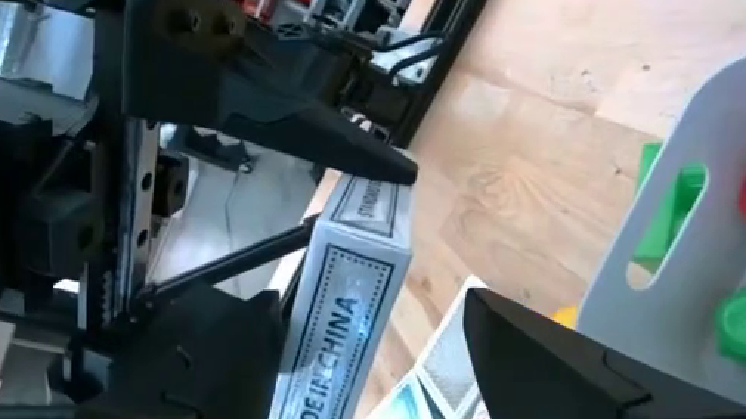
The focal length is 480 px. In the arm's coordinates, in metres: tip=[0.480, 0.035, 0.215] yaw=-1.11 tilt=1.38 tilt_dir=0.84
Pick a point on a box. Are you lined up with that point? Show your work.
Box: at (339, 328)
Going straight down, the gripper lands: right of the picture
Error right in the picture: about 0.004 m
Error up in the picture: about -0.011 m
Picture right, in the arm's axes = (cos(yaw), sin(yaw)) = (cos(-1.11), sin(-1.11)) = (0.445, -0.896)
Picture up, in the arm's axes = (-sin(yaw), cos(yaw)) = (0.896, 0.445)
Move = error right * picture right + error up * picture up = 0.004 * (0.445, -0.896) + (-0.011) * (0.896, 0.445) = (-0.008, -0.008) m
Target = tip + move = (0.480, 0.035) + (-0.008, -0.008) = (0.472, 0.027) m
Length of the move = sqrt((-0.008)^2 + (-0.008)^2) = 0.011 m
Lined up (within 0.02 m)? 0.011 < 0.02, so yes
